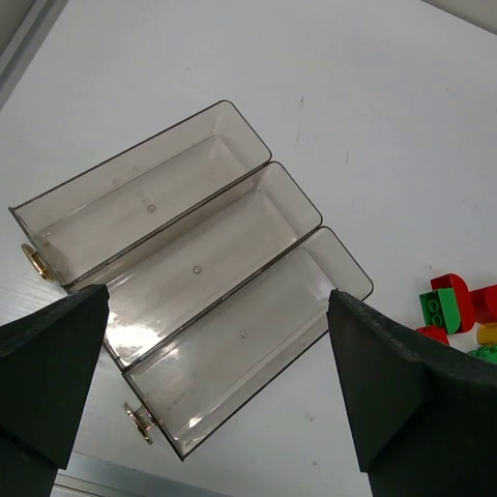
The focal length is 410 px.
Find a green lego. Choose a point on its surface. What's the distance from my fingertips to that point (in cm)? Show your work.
Where the fingertips would meet: pixel (215, 297), depth ≈ 14.9 cm
Green lego: pixel (437, 304), depth ≈ 42.5 cm
Forward = object depth - fingertip depth = 42.5 - 14.9 = 27.6 cm
Right of the fingertips ≈ 22.2 cm
Down from the fingertips ≈ 3.9 cm
Distance = √(forward² + right² + down²) = √(27.6² + 22.2² + 3.9²) = 35.6 cm
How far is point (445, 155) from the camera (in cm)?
51.9
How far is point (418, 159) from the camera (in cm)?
50.7
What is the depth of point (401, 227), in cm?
47.2
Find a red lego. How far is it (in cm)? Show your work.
Location: (451, 280)
Opposite edges: (443, 275), (473, 327)
Apparent size = √((473 - 443)² + (327 - 275)²) = 60 px
Real size ≈ 6.1 cm
Distance = focal length · real size / apparent size = 410 · 6.1 / 60 = 41.7 cm
